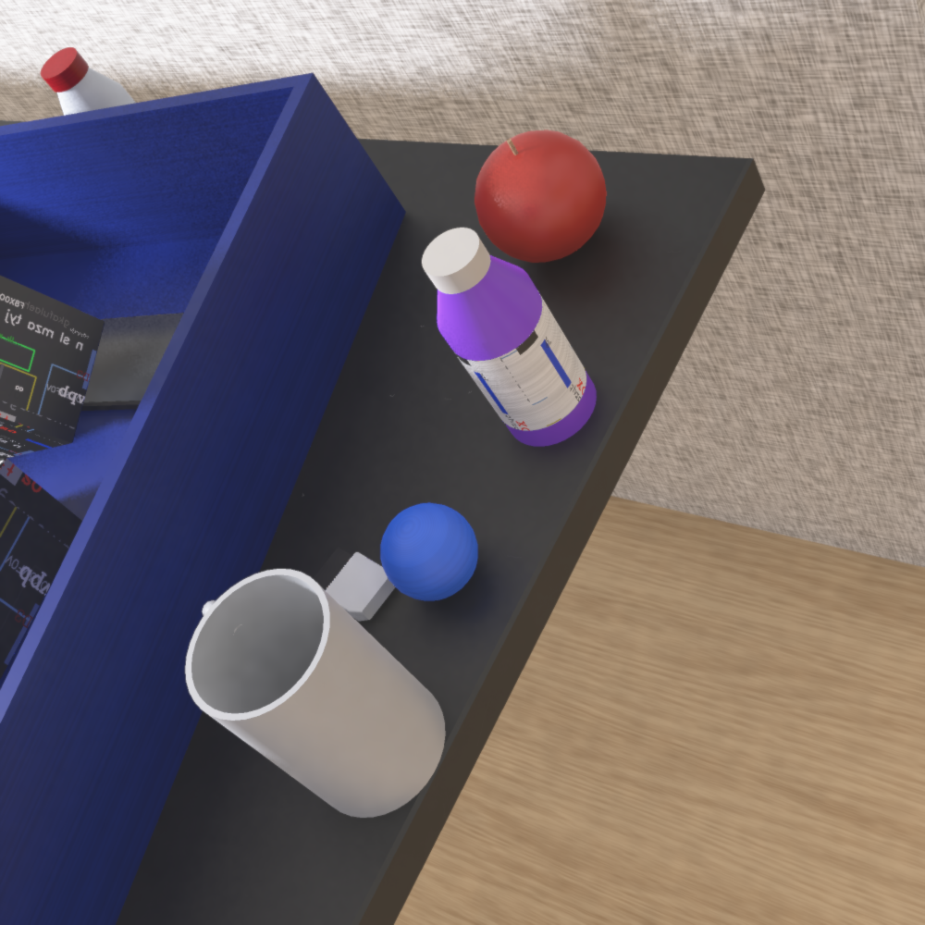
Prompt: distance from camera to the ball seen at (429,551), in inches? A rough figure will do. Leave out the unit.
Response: 26

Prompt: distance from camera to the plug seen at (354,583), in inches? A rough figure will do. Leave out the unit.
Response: 28

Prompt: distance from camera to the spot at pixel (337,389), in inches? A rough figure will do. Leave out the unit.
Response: 32

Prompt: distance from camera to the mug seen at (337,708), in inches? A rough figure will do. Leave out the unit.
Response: 23

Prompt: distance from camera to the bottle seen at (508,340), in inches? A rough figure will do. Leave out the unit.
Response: 26

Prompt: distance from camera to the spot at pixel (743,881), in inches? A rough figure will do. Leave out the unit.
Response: 57

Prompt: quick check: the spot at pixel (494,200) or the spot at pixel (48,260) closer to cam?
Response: spot at pixel (494,200)

